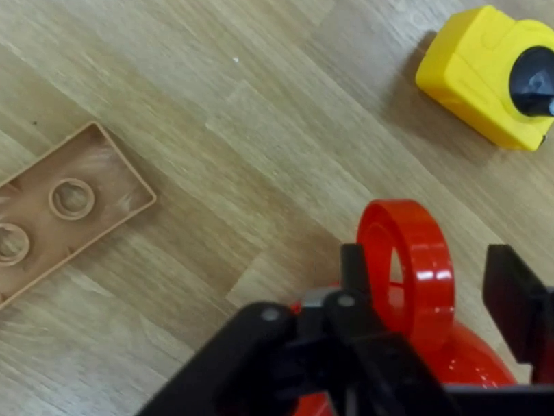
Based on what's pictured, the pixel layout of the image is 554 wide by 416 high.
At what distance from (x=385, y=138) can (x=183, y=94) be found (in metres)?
0.095

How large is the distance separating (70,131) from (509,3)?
0.216 metres

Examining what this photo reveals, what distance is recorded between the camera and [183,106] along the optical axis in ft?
0.748

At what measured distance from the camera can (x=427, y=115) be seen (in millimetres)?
241

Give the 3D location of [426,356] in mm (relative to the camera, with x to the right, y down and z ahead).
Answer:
(51, 51, 167)

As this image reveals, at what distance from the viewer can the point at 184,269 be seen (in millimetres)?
233

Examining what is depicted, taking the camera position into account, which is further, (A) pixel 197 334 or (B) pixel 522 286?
(A) pixel 197 334

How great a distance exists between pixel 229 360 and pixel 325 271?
14.2 cm

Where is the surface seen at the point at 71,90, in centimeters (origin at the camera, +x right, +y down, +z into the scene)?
(-8.4, -4.9, 22.3)

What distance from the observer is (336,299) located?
0.410 feet

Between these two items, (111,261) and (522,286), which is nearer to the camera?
(522,286)

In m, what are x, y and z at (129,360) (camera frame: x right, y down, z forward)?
(-0.065, 0.068, 0.233)

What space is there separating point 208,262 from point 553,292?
151mm

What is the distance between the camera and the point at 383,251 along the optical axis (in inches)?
7.29

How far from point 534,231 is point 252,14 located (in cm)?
17.9

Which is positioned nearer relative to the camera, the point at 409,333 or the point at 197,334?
the point at 409,333

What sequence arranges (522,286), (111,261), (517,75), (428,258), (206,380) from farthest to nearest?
(111,261)
(517,75)
(428,258)
(522,286)
(206,380)

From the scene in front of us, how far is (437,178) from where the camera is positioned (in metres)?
0.244

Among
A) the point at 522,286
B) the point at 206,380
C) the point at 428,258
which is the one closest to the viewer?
the point at 206,380

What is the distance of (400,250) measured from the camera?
0.536 ft

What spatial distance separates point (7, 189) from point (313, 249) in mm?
131

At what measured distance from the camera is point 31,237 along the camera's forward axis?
224 mm

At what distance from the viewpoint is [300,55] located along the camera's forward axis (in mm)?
232
